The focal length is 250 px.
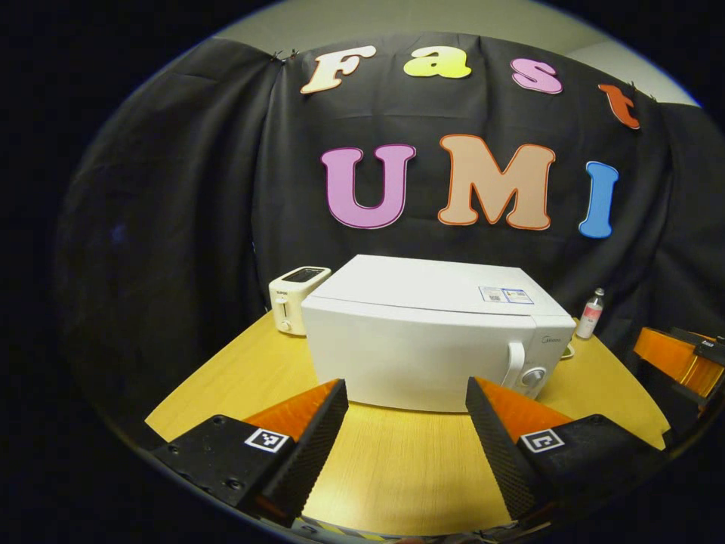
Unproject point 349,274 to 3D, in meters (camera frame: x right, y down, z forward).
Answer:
(-0.024, 0.005, 0.429)

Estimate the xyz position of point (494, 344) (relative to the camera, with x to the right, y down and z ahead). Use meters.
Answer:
(0.169, 0.110, 0.267)

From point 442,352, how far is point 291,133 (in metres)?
0.903

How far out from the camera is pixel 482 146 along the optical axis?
522 millimetres

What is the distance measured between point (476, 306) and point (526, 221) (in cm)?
46.0

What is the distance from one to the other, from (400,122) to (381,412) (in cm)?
83.5

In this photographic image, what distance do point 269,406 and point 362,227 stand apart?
0.619 metres

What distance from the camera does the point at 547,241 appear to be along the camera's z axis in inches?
22.03

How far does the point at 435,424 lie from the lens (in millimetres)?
328

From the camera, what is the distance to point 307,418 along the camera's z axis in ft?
0.304

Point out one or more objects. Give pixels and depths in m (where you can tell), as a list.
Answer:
- handle (516,363): 0.239 m
- white toaster (294,298): 0.605 m
- wooden table (393,468)
- white microwave (423,332): 0.290 m

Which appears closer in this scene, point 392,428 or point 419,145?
point 392,428

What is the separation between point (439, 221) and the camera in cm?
65.3

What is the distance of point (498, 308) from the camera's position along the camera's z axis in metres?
0.288

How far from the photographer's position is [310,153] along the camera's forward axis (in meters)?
0.735

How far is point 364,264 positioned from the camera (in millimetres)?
485

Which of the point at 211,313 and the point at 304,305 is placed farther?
the point at 211,313

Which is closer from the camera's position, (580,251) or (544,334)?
(544,334)
